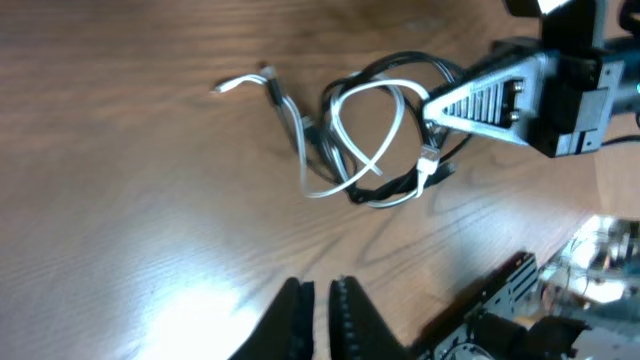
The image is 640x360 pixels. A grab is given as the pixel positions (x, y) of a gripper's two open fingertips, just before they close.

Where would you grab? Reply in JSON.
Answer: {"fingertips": [[419, 151], [424, 193]]}

